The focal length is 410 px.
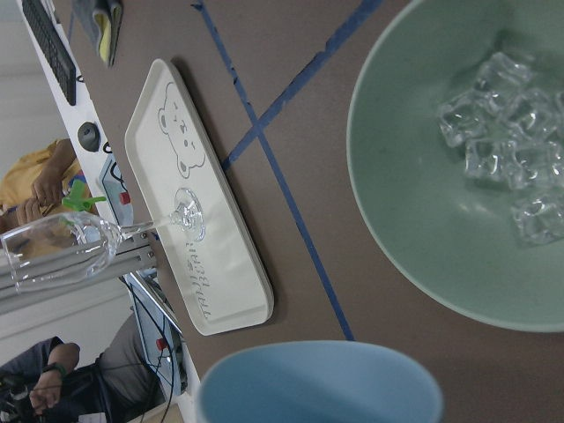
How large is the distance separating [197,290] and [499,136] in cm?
44.8

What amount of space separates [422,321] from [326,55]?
19.1 cm

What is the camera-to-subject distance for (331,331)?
0.353m

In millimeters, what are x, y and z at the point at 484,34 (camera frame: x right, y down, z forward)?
(90, -80, 182)

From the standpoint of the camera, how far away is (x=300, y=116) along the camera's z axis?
0.314 meters

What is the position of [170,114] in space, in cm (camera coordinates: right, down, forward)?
(-13.2, -11.8, 48.5)

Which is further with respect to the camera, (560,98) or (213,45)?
(213,45)

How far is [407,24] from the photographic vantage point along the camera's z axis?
0.560 ft

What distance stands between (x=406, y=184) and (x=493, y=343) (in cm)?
10.9

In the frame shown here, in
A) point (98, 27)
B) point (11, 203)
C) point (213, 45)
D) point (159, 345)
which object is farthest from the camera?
point (11, 203)

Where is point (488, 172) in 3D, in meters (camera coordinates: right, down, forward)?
(0.104, -0.021, 0.206)

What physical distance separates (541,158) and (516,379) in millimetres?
128

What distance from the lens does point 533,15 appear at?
171mm

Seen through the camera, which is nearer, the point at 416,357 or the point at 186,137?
the point at 416,357

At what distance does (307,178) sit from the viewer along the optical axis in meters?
0.326

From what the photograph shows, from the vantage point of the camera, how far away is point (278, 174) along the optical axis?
0.355m

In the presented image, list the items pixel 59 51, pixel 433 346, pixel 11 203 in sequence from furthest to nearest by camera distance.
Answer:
pixel 11 203
pixel 59 51
pixel 433 346

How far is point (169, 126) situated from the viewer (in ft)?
1.629

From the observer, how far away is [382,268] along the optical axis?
29.0 cm

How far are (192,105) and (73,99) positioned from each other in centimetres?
93.4

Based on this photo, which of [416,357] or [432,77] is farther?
[416,357]

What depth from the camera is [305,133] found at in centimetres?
31.5

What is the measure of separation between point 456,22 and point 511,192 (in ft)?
0.280
